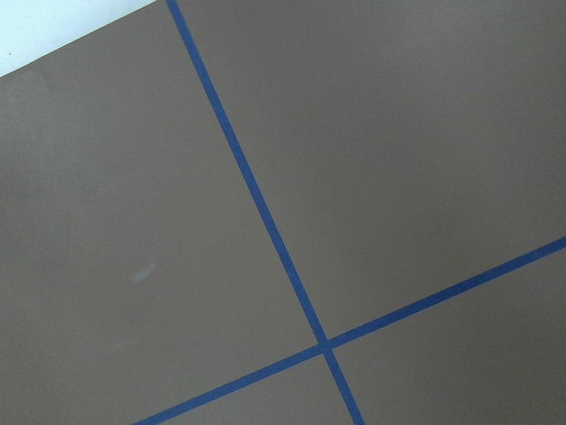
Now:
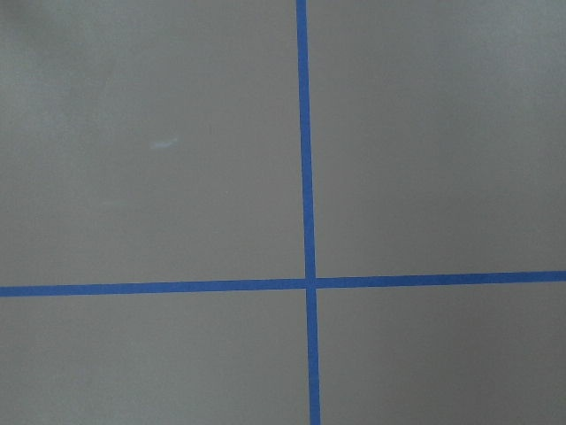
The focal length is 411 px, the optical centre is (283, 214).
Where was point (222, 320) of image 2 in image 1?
[259, 410]
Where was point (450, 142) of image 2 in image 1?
[399, 169]
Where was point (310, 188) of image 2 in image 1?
[290, 260]
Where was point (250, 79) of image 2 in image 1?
[196, 184]
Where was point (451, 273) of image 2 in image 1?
[447, 287]
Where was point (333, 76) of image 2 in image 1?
[269, 151]
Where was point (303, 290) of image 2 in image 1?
[321, 355]
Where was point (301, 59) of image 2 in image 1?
[234, 148]
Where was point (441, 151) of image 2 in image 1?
[394, 180]
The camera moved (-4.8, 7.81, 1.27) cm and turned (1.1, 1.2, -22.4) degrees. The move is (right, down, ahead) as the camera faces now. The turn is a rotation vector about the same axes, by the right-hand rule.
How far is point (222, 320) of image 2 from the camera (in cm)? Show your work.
In image 1: (259, 410)
Lens distortion: small
With the camera's turn undone = (259, 410) rotated by (-1.1, -1.2, 22.4) degrees = (175, 394)
Disparity in y = 394 - 320 = 74 px
Pixels from centre = 394 - 214 = 180 px
Depth = (focal length * move down - pixels from centre * move ahead) / disparity = (411 * 7.81 - 180 * 1.27) / 74 = (3209.91 - 228.6) / 74 = 2981.31 / 74 = 40.3 cm
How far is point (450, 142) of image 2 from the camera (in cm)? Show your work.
In image 1: (399, 169)
Lens distortion: small
With the camera's turn undone = (399, 169) rotated by (-1.1, -1.2, 22.4) degrees = (397, 223)
Disparity in y = 223 - 142 = 81 px
Pixels from centre = 223 - 214 = 9 px
Depth = (focal length * move down - pixels from centre * move ahead) / disparity = (411 * 7.81 - 9 * 1.27) / 81 = (3209.91 - 11.43) / 81 = 3198.48 / 81 = 39.5 cm
